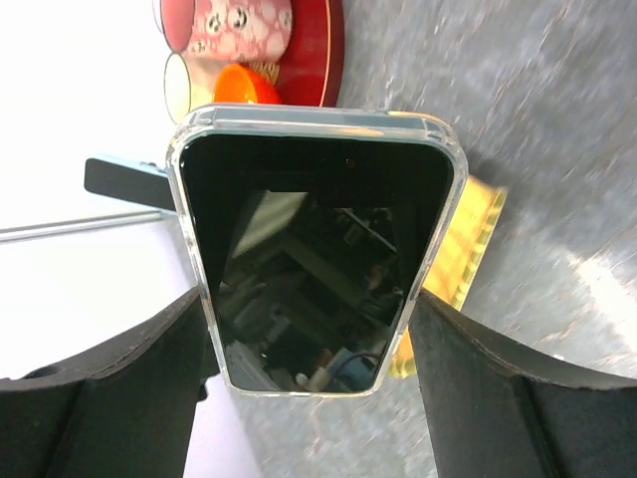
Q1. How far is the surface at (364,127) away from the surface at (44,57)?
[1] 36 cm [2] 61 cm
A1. [2]

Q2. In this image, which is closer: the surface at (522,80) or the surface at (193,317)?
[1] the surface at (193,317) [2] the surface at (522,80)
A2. [1]

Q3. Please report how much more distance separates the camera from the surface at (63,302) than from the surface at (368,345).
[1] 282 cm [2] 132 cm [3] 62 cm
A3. [3]

